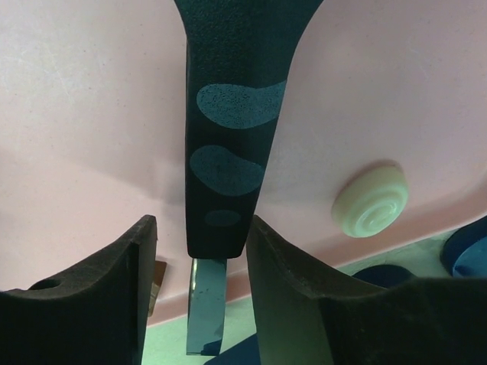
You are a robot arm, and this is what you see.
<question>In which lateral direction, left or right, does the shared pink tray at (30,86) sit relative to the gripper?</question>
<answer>Left</answer>
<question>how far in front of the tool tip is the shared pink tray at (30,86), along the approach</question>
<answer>2.8 cm</answer>
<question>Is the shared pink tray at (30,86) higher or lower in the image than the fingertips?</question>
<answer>Higher</answer>
